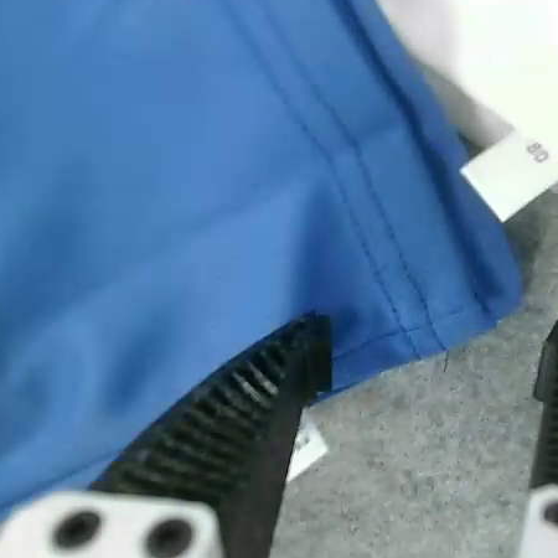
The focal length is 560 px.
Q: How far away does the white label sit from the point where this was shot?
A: 12.3 cm
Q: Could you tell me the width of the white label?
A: 1.8 cm
